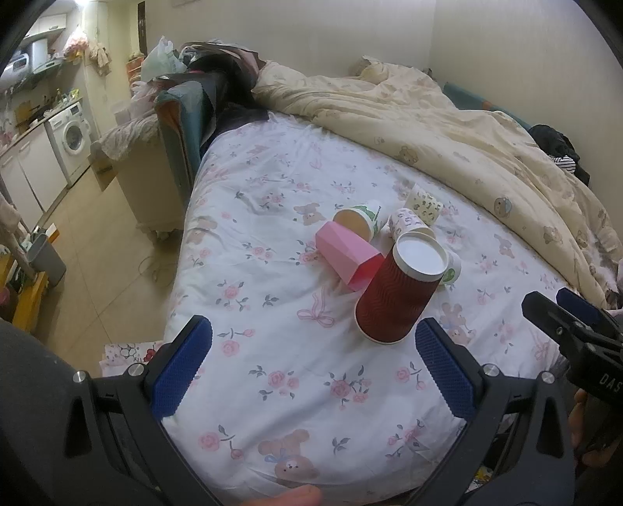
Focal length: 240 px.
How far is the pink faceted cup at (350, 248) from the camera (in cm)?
32.4
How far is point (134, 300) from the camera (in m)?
0.77
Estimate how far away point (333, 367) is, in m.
0.25
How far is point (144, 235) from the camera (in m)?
0.99
